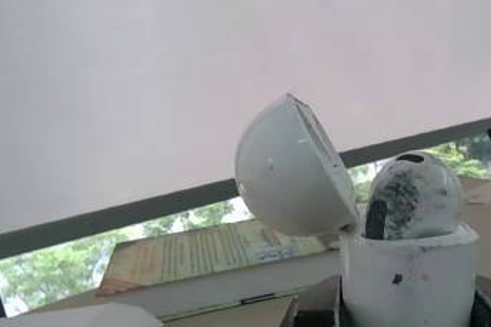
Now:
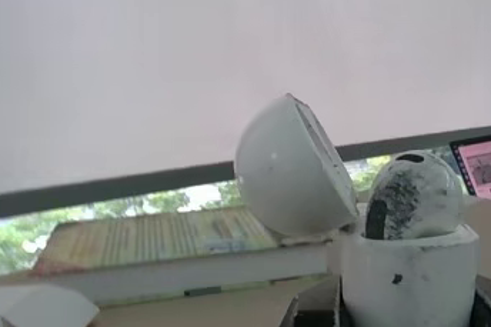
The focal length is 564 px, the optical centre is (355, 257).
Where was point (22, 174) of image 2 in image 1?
[78, 199]
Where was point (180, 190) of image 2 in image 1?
[226, 202]
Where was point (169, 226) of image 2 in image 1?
[220, 238]
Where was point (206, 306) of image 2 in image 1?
[261, 313]
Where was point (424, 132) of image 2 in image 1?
[461, 121]
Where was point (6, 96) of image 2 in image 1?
[59, 127]
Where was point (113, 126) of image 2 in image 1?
[158, 145]
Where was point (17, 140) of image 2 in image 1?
[72, 167]
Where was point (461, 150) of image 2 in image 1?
out of view
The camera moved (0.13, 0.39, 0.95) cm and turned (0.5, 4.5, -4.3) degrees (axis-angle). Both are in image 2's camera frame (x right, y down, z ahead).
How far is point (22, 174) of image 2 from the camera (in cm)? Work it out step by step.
Same point in image 1: (78, 199)
Lens distortion: small
Without the rotation = (78, 199) rotated by (-0.5, -4.5, 4.3) degrees = (26, 178)
Shift in x = 26 - 22 = 4 px, too small to triangulate
Depth ≈ 65.2 cm
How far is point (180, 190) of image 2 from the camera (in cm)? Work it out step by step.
Same point in image 1: (226, 202)
Lens distortion: small
Without the rotation = (226, 202) rotated by (-0.5, -4.5, 4.3) degrees = (183, 194)
Shift in y = 194 - 190 = 4 px, too small to triangulate
Depth ≈ 77.4 cm
